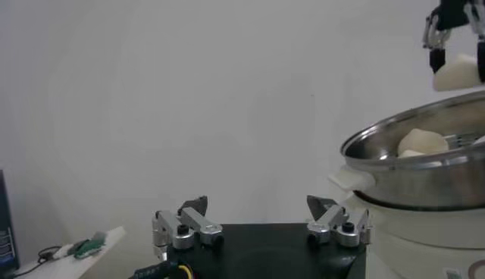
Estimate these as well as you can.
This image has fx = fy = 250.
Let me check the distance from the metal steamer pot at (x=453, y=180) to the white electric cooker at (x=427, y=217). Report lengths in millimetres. Approx. 61 millimetres
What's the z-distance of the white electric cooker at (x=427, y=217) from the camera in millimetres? Approx. 310 millimetres
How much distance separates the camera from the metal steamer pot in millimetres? Approx. 277 millimetres
